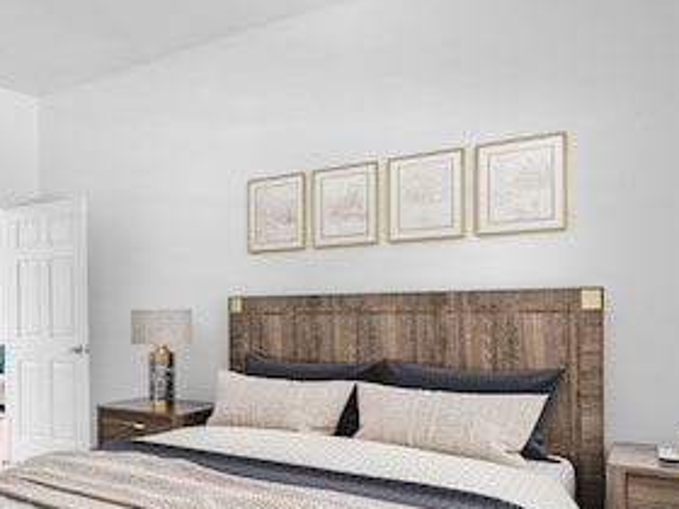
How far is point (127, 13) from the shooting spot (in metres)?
4.06

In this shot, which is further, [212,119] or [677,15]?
[212,119]

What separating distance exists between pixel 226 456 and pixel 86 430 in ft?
8.10

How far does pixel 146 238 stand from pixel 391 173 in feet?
5.79

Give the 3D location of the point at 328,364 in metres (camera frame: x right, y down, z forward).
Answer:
(-0.08, 0.60, 3.83)

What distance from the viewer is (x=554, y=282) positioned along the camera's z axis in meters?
3.59

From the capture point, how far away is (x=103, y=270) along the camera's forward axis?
489 centimetres

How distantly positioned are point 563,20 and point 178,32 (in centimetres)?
214

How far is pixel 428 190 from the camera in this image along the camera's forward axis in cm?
390

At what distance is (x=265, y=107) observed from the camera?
4390 mm

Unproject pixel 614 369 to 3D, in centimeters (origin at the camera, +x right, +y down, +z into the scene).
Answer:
(118, 54, 346)

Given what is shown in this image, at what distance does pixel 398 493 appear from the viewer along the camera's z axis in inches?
90.0

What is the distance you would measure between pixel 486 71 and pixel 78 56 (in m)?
2.60

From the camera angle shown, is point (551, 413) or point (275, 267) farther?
point (275, 267)

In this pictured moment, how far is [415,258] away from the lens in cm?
390

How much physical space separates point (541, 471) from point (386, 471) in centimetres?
67

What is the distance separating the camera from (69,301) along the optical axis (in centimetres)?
478

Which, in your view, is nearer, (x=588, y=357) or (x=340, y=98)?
(x=588, y=357)

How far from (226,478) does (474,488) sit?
82 cm

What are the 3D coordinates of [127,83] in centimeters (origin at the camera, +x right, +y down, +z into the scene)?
(-152, -121, 490)

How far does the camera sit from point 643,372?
3.42 m
